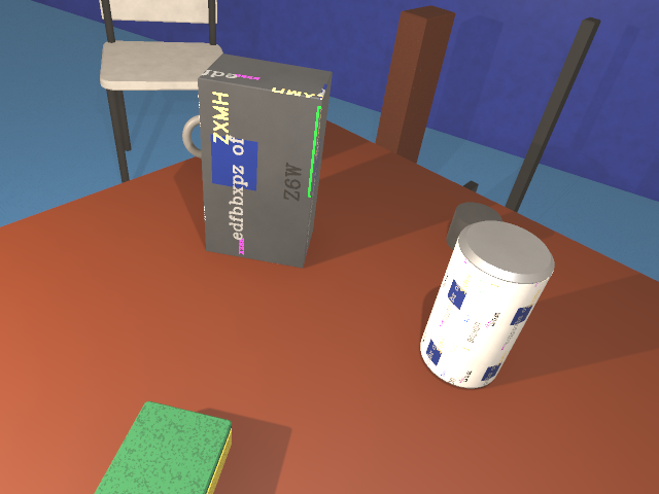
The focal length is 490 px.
Compute the depth of pixel 142,431 in camera coordinates.
A. 61.8 cm B. 30.3 cm C. 14.9 cm D. 7.3 cm
B. 30.3 cm

is the camera less than 17 cm away from the box near 262,156
A. Yes B. No
B. No

How far away does the can near 484,302 sit from the point where this was shot?
A. 66.2 cm B. 33.1 cm
B. 33.1 cm

Which is closest to the camera between pixel 85,95 and pixel 430,223?
A. pixel 430,223 B. pixel 85,95
A. pixel 430,223

I'd like the distance from the camera to pixel 284,253.
A. 131.2 cm B. 78.4 cm C. 46.9 cm
C. 46.9 cm

Could you estimate how far pixel 554,79 is from the camera?
A. 483.4 cm B. 231.2 cm C. 110.6 cm D. 52.9 cm
B. 231.2 cm

Work out how far pixel 446,339 is from the camera's viewpoint.
A. 75.8 cm B. 156.0 cm C. 36.8 cm D. 321.1 cm
C. 36.8 cm

Camera-to-pixel 158,439 range?
A. 60.9 cm B. 14.8 cm C. 30.0 cm D. 7.3 cm
C. 30.0 cm

